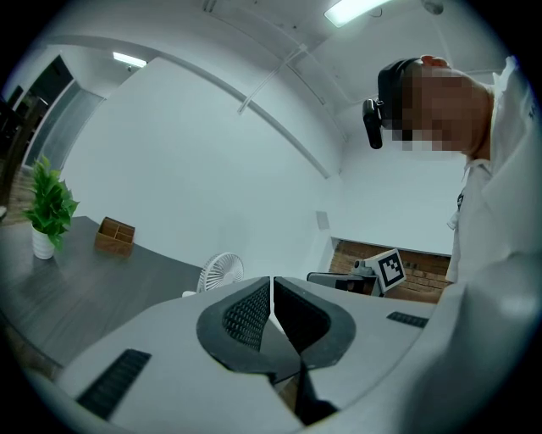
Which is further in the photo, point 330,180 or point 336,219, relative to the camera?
point 330,180

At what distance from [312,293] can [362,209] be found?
148.0 centimetres

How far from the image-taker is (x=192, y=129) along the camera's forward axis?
744mm

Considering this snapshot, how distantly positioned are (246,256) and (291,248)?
488 millimetres

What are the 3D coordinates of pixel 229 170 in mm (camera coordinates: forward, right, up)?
(914, -298, 329)

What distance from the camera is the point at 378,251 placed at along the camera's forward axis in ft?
3.325

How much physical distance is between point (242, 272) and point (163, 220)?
69.4 cm

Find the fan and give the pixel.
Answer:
(222, 272)

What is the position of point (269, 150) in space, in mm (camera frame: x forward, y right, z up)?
(1084, 1, 576)

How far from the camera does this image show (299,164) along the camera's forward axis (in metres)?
1.275

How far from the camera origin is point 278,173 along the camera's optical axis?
3.744 feet

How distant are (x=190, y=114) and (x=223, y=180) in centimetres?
57.8

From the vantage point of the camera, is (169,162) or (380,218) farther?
(380,218)

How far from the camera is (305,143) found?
4.081 ft

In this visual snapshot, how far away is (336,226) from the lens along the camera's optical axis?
4.487ft

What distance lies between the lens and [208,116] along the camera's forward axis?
790mm

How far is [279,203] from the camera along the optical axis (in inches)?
45.79

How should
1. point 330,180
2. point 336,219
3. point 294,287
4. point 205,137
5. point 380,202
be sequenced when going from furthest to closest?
point 330,180 → point 336,219 → point 380,202 → point 205,137 → point 294,287
